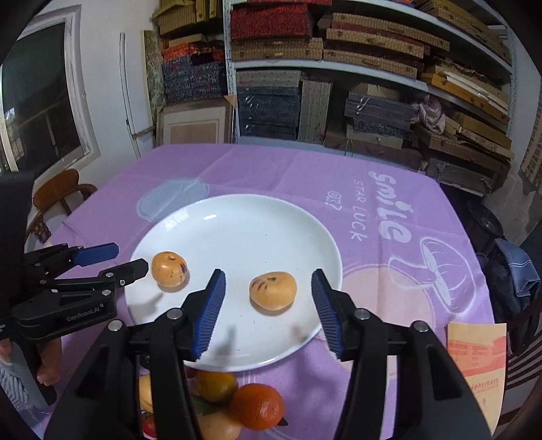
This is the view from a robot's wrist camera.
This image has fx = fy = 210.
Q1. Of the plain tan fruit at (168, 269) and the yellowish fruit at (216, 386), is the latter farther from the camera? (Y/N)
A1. N

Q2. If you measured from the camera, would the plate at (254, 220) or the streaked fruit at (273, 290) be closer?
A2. The streaked fruit

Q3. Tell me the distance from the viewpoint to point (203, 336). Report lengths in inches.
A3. 2.6 in

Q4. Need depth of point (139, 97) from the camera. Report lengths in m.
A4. 1.087 m

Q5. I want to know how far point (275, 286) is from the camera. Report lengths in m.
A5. 0.189 m

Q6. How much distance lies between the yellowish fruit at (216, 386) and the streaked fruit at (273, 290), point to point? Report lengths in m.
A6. 0.104 m

